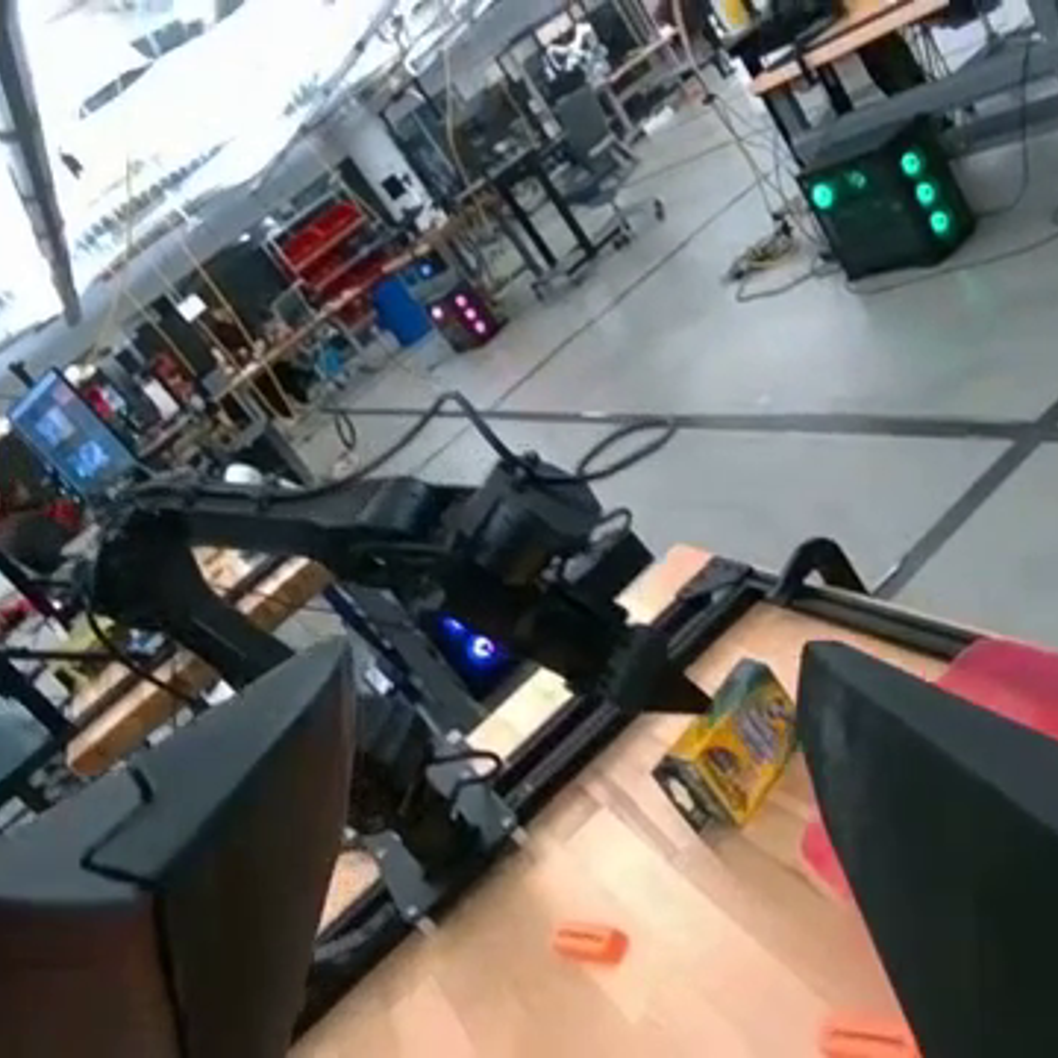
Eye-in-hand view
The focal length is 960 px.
Tell me the actual length of the box located at (x=721, y=768). Answer in a sentence.
Answer: Tip to tip, the box located at (x=721, y=768) measures about 119mm.
Give me the width of the box located at (x=721, y=768), please. Answer in a sentence.
Answer: In reality, the box located at (x=721, y=768) is 76mm wide.
